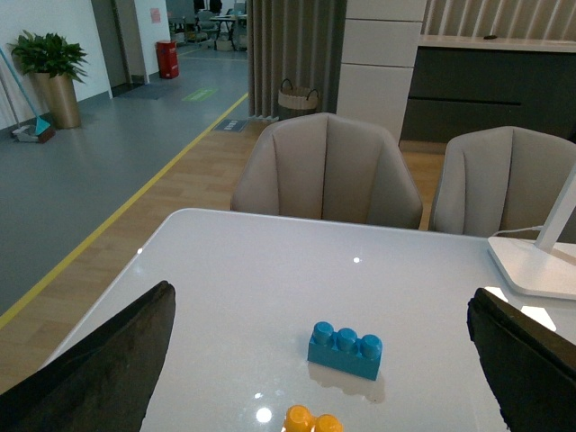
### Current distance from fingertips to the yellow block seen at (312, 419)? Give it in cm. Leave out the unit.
32.8

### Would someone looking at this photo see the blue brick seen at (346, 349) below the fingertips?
yes

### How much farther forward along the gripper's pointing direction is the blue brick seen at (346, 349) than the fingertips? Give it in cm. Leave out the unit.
23.6

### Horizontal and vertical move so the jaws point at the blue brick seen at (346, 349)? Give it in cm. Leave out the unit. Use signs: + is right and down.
(+6.8, +30.0)

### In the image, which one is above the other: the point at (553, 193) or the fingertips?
the point at (553, 193)

